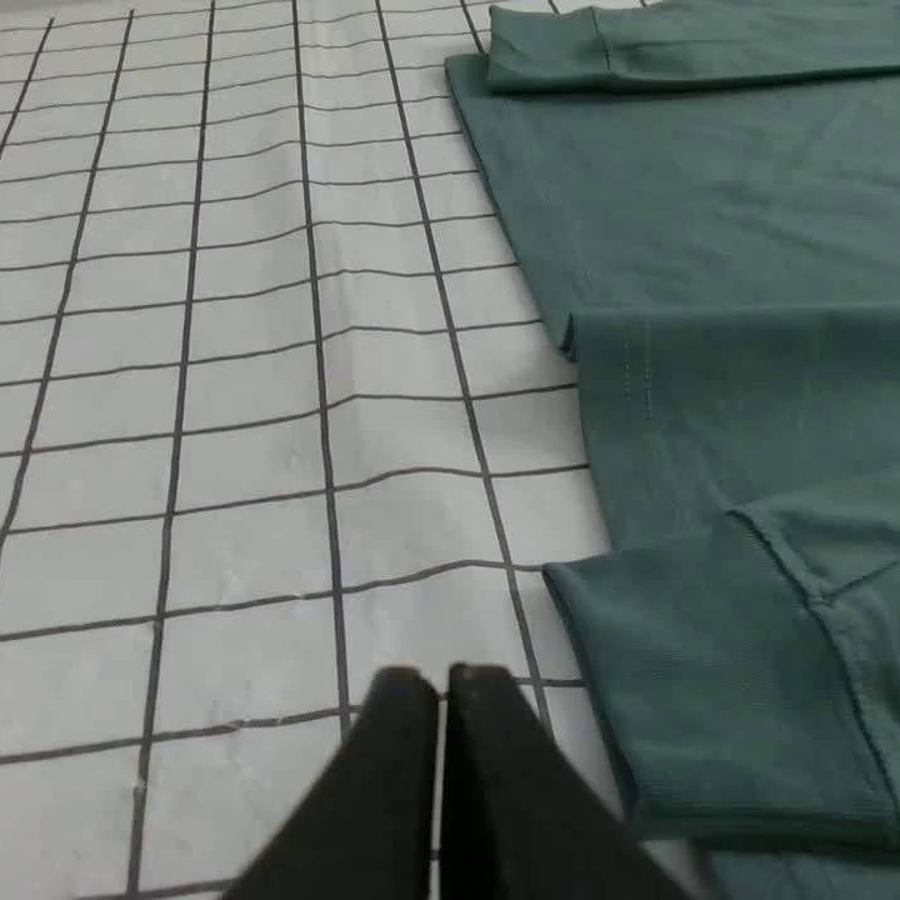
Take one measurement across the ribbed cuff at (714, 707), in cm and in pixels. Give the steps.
Physical size ~ 5.9 cm
Edge pixels: (610, 744), (841, 664)
Size in pixels = sqrt((841 - 610)**2 + (744 - 664)**2) = 244 px
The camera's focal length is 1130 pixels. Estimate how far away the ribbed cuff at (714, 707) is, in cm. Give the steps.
Distance = focal length * physical size / size in pixels = 1130 * 5.9 / 244 = 27.3 cm
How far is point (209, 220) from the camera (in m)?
0.473
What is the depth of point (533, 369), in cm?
37.7
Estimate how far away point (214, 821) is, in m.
0.256
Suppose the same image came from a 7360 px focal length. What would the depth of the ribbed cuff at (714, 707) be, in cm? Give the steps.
Distance = focal length * physical size / size in pixels = 7360 * 5.9 / 244 = 178.0 cm
